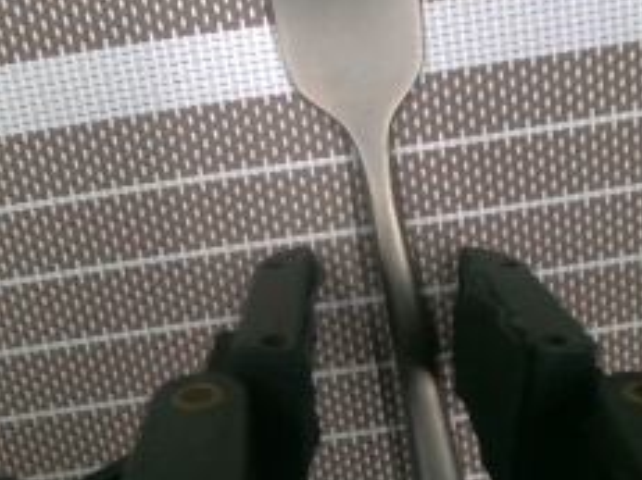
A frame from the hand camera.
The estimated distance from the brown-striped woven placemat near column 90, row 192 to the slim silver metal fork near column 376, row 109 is 5.1 cm.
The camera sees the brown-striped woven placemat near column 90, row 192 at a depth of 10.5 cm.
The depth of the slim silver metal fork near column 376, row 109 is 10.1 cm.
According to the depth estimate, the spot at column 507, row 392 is 7.1 cm from the camera.
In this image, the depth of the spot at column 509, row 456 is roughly 7.0 cm.
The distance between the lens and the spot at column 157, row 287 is 10.9 cm.
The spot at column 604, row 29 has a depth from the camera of 10.1 cm.
